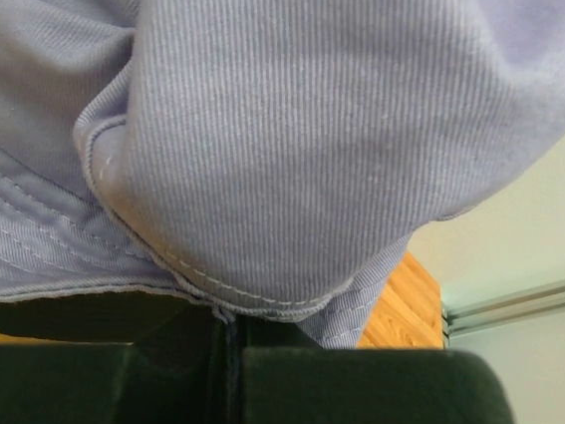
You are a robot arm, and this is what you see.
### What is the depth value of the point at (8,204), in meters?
0.116

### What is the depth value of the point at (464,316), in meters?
0.702

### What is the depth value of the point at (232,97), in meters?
0.086

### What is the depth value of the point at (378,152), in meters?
0.089

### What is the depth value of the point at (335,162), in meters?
0.089

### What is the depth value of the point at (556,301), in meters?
0.623

